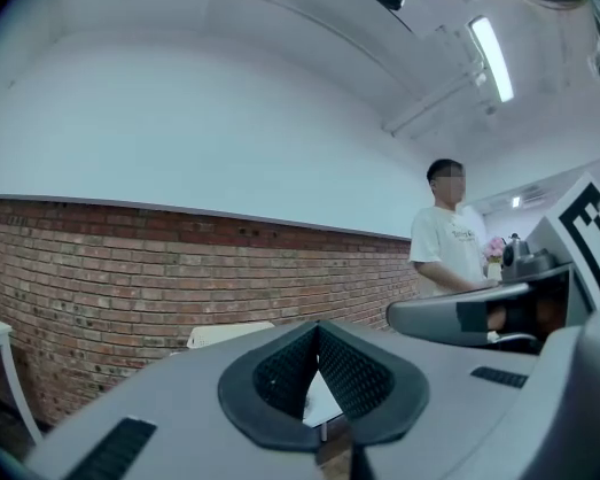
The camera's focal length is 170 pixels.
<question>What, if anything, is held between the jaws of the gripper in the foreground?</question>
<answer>No object appears to be held between the jaws of the gripper.</answer>
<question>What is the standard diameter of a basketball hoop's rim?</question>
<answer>18 inches (about 46 centimetres)</answer>
<question>How far is the point at x=226, y=333 from me, looking through this camera (centimeters)?</question>
<answer>71.7 centimeters</answer>
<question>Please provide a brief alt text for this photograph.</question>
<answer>A wide-angle view past a gripper shows a person in a white T-shirt standing in a room with a brick and white wall.</answer>
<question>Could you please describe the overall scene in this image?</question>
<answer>The image shows an indoor room through a wide-angle lens, with grey and black gripper parts in the foreground. The wall behind is brick on its lower portion and plain white above, and a lit ceiling light is visible at the upper right. On the right, a dark-haired person in a white T-shirt stands near some equipment and pink flowers.</answer>
<question>I need the actual distance from the spot at pixel x=348, y=211 to the point at x=226, y=333, not the on-screen one. I need it in centimeters.</question>
<answer>100.0 centimeters</answer>
